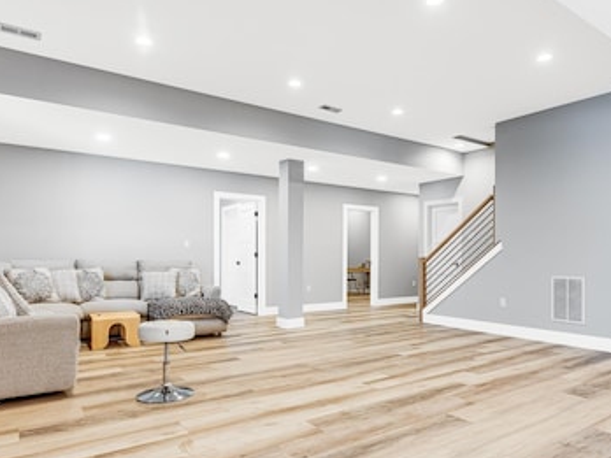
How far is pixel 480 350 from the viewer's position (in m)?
4.78

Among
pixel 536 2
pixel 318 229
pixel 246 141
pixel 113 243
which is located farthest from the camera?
pixel 318 229

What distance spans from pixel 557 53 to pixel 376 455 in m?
3.68

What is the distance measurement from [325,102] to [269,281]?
12.6ft

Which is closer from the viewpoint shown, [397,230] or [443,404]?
[443,404]

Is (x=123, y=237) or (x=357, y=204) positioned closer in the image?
(x=123, y=237)

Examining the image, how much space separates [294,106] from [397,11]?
2.46m

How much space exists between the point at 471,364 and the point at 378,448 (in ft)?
7.13

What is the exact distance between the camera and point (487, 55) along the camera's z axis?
13.3 feet

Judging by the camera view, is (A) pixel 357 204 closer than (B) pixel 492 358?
No

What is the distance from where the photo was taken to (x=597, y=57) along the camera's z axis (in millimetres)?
3959

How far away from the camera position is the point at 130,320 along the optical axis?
17.5 feet

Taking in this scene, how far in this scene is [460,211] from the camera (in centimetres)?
812

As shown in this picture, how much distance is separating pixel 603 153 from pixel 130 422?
5.19 meters

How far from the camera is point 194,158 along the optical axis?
6.98 m

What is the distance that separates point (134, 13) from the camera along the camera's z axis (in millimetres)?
3641

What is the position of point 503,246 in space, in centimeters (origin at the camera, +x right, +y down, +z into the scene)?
(262, 24, 583)

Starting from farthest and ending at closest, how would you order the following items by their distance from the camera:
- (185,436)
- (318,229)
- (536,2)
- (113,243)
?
(318,229) → (113,243) → (536,2) → (185,436)

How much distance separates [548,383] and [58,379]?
372 cm

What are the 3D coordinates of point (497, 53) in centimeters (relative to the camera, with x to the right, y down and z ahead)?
(171, -154, 399)

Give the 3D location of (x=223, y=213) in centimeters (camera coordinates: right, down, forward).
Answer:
(-150, -27, 882)

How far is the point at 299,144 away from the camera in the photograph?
606 centimetres

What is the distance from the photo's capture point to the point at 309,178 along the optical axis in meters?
8.30
